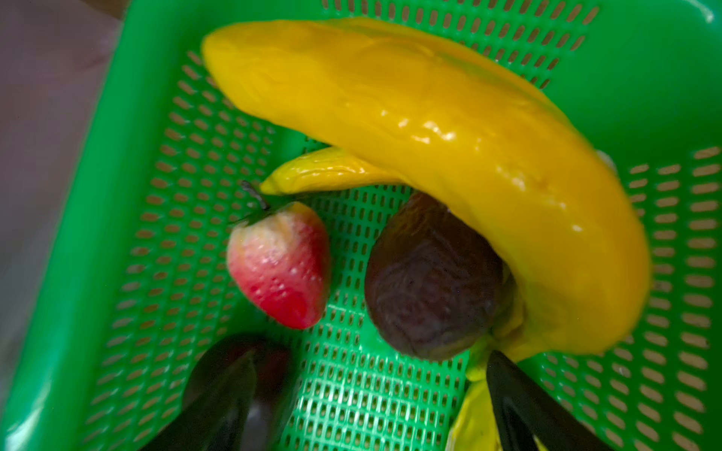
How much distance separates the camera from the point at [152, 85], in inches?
Roughly 4.2 in.
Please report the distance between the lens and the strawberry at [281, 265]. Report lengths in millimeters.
Around 138 mm.
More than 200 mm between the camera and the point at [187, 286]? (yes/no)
No
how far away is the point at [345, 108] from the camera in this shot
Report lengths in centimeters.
Looks like 7.2 cm.
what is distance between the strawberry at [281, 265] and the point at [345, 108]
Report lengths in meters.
It's about 0.093 m.
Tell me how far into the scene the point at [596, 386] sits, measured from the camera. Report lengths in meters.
Looks like 0.129 m.
